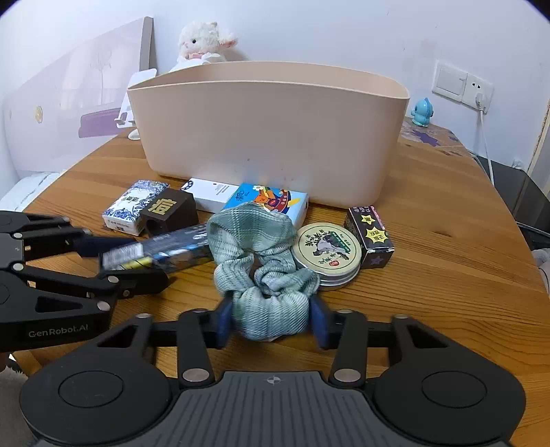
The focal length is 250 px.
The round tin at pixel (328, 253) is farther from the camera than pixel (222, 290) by 3.9cm.
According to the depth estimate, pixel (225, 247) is 14.7cm from the camera.
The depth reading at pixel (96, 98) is 63.2cm.
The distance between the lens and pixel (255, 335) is 12.8cm.
